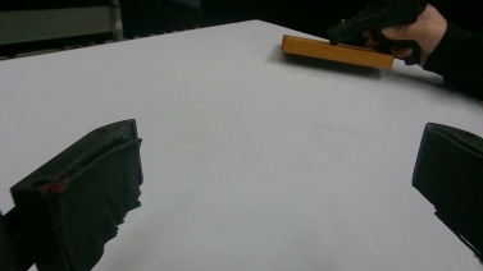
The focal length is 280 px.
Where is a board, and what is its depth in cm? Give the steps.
Pixel: (335, 51)
Edges: (282, 43), (392, 61)
Span in the image = √((392 - 282)² + (61 - 43)²) = 111 px
True span ≈ 16.9 cm
Distance from the camera = focal length · true span / span in the image = 280 · 16.9 / 111 = 42.6 cm
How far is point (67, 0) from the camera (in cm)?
139.3
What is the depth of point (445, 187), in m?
0.079
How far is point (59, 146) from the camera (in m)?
0.215
